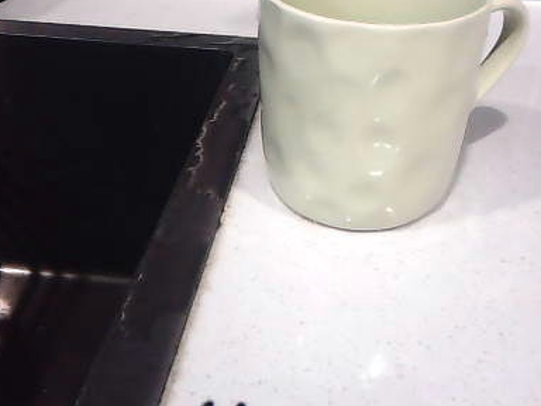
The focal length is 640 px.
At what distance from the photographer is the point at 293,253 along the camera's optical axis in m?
0.258

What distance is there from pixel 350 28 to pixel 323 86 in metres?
0.026

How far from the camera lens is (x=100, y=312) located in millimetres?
493

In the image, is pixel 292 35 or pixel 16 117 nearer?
pixel 292 35

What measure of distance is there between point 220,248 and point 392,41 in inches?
4.17

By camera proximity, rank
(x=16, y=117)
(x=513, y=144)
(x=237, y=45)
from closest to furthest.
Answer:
1. (x=513, y=144)
2. (x=237, y=45)
3. (x=16, y=117)

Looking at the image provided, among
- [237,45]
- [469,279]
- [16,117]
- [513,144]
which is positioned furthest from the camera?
[16,117]

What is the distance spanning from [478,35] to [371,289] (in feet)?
0.334

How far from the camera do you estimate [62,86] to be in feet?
1.437

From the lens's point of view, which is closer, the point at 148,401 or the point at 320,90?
the point at 148,401

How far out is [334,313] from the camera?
231 mm

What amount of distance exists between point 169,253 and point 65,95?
23.3cm

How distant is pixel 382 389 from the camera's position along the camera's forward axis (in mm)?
205

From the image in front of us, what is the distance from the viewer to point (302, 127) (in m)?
0.251

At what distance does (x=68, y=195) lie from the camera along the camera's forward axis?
1.603ft

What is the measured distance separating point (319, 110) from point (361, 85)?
2.1 centimetres

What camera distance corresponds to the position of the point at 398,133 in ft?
0.788

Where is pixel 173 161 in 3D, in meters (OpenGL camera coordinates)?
(-0.069, 0.030, -0.458)

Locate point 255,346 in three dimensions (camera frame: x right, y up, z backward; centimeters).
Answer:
(-0.5, -4.8, -21.9)

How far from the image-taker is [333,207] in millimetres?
265

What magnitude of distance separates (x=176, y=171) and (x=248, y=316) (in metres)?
0.248

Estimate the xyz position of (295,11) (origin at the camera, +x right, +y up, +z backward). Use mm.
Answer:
(9, 67, -222)

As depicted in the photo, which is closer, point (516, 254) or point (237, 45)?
point (516, 254)
